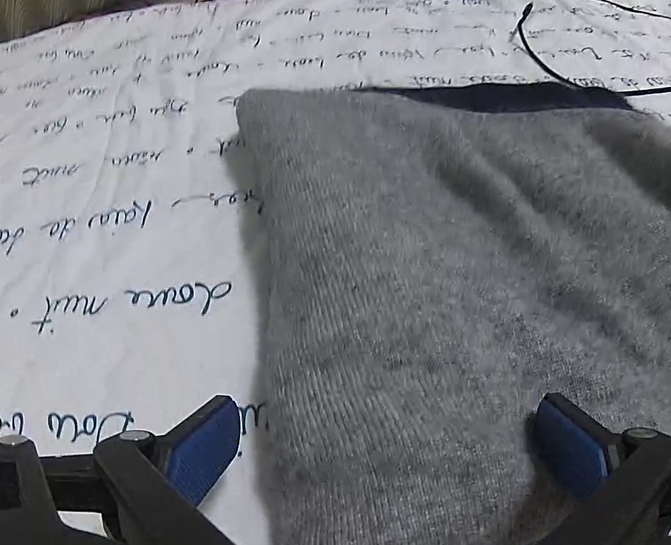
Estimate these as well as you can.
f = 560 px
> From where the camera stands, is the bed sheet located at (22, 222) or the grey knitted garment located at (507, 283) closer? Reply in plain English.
The grey knitted garment, it seems.
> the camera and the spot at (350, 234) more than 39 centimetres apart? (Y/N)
N
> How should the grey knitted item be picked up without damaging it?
Pinch a fold and lift gently.
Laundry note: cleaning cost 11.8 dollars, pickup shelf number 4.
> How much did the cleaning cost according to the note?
The cleaning cost 11.8 dollars.
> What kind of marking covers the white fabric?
It is covered with lines of dark, cursive-style handwriting.
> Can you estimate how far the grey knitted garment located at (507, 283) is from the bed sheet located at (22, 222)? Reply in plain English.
They're about 27.0 centimetres apart.
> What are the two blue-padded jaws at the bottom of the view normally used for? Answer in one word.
Gripping
